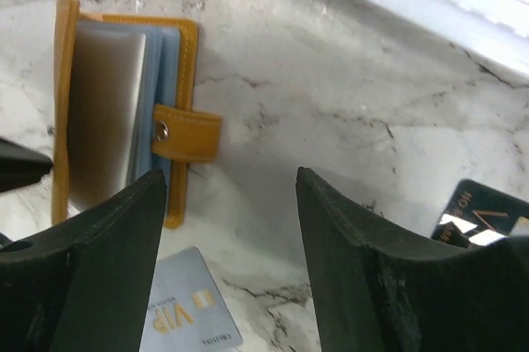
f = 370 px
Operator: Is it a move to the right to line the TCP up with the card holder at (133, 62)?
Robot: No
Operator: How much more forward travel do the fingers need to be level with the card holder at (133, 62)? Use metres.
Robot: 0.040 metres
Operator: Is the silvery-white credit card at (189, 318) right of the gripper or left of it?
Robot: Left
